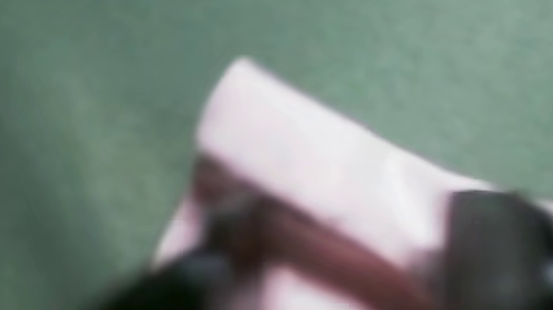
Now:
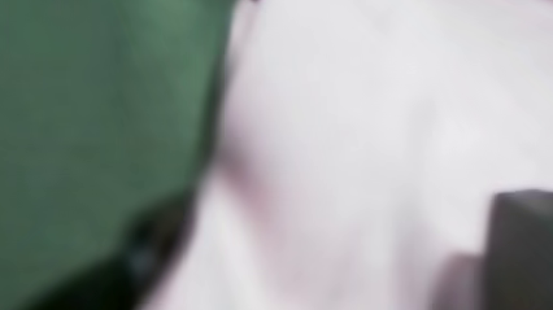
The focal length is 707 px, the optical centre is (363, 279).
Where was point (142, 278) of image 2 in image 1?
on the gripper
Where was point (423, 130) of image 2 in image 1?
out of view
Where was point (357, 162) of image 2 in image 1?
out of view
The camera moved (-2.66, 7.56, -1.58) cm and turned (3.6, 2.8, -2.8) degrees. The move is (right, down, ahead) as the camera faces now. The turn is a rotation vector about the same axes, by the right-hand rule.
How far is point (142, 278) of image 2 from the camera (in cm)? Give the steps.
In image 1: it moves with the camera, so can't triangulate
Estimated depth ≈ 8.9 cm
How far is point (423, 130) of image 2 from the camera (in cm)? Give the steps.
In image 1: out of view, so can't triangulate
Estimated depth ≈ 12.3 cm
